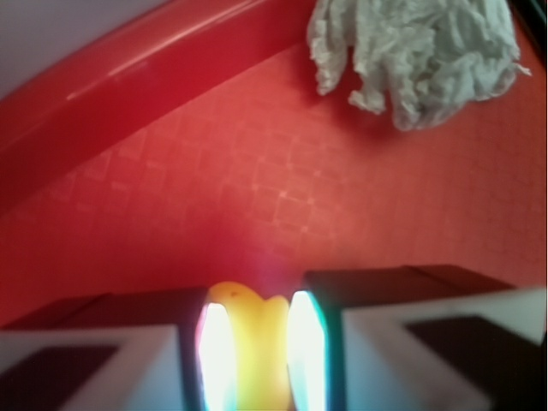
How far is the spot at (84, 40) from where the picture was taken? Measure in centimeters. 6.3 centimetres.
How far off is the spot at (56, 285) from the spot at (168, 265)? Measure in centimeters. 3.2 centimetres.
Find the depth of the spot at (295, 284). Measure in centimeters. 7.9 centimetres.
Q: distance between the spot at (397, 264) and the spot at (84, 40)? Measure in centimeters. 10.2 centimetres.
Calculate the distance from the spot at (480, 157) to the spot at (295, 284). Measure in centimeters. 7.1 centimetres.
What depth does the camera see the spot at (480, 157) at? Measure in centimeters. 8.5 centimetres.
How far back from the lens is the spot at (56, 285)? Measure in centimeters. 7.5 centimetres.
